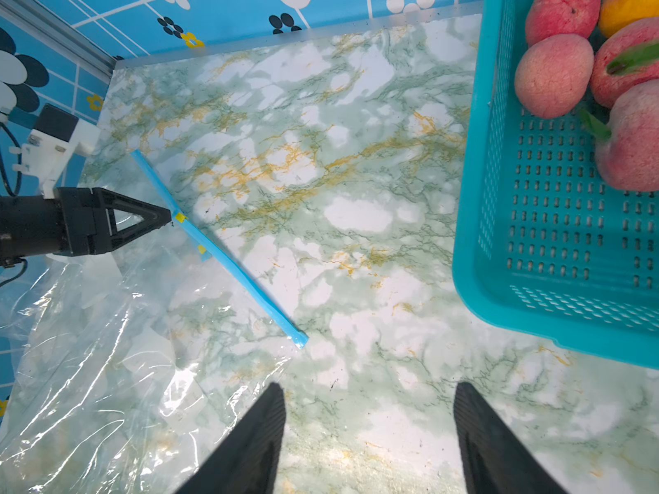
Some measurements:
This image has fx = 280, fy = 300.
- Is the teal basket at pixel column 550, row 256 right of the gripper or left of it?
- Right.
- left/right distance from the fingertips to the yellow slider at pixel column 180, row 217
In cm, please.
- 26.1 cm left.
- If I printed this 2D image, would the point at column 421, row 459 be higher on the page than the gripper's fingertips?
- No.
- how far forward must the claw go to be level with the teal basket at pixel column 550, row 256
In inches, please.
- Approx. 6.7 in.
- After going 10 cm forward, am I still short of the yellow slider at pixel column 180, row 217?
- Yes.
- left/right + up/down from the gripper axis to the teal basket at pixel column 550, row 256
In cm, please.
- 17.8 cm right, 4.2 cm down.
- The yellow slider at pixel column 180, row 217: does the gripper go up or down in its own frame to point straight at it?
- Down.
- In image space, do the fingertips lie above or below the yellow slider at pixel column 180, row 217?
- Below.
